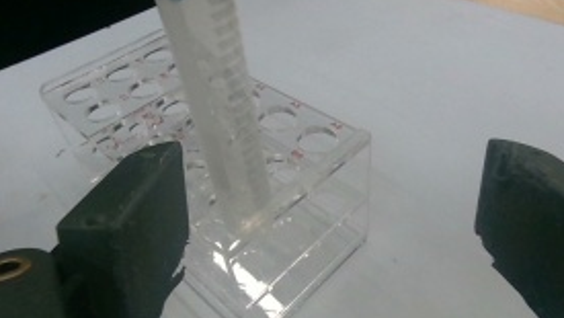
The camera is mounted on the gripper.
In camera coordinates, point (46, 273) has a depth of 3 inches.
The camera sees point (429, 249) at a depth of 9 inches.
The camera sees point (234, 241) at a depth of 6 inches.
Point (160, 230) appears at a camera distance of 3 inches.
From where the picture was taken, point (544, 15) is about 17 inches away.
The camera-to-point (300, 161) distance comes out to 7 inches.
